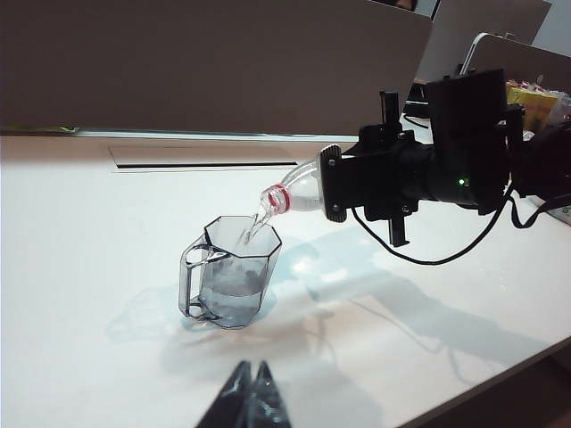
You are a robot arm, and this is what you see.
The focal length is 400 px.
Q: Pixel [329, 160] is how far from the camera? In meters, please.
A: 0.404 m.
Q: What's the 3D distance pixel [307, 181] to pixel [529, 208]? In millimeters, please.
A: Just about 788 mm.
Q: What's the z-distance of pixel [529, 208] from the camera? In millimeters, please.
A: It's roughly 999 mm from the lens.
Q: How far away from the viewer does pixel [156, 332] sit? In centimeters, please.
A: Roughly 42.6 cm from the viewpoint.
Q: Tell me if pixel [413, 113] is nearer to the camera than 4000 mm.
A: yes
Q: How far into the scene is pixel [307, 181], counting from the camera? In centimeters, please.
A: The depth is 44.9 cm.
